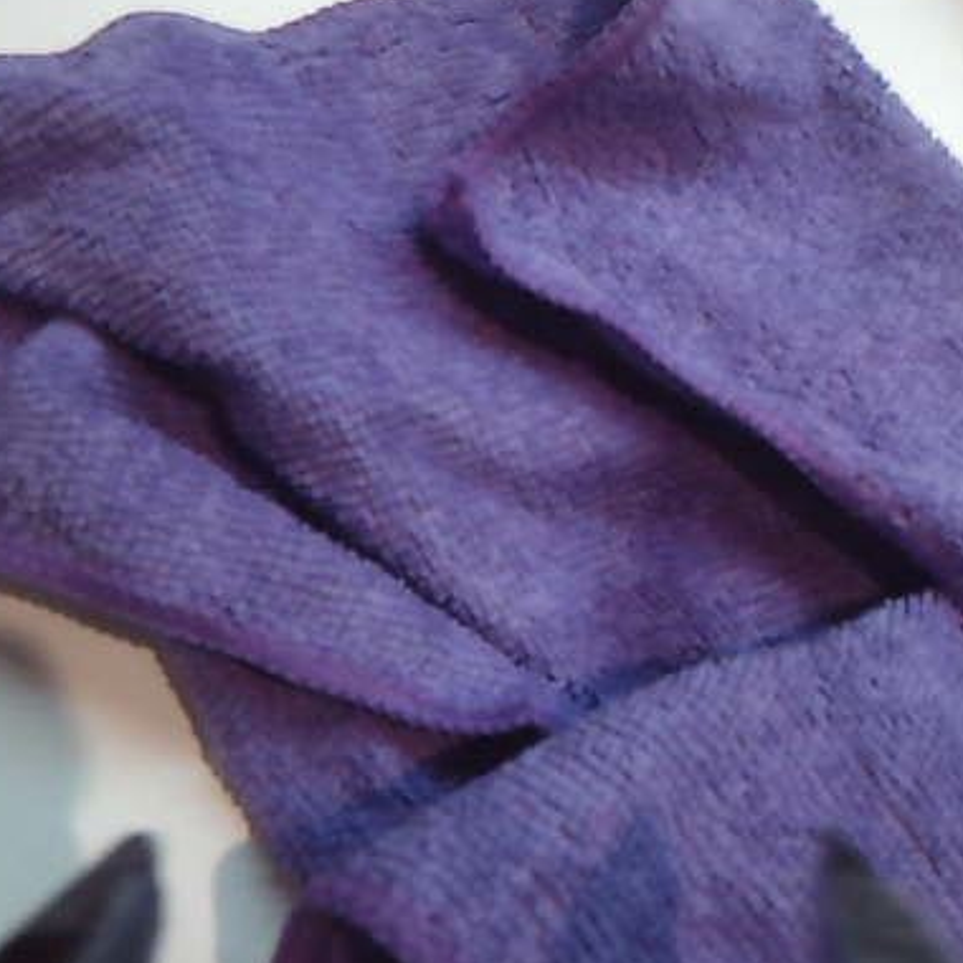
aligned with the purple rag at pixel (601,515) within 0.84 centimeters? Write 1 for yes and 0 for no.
0
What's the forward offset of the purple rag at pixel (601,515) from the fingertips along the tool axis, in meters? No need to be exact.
The purple rag at pixel (601,515): 0.08 meters.
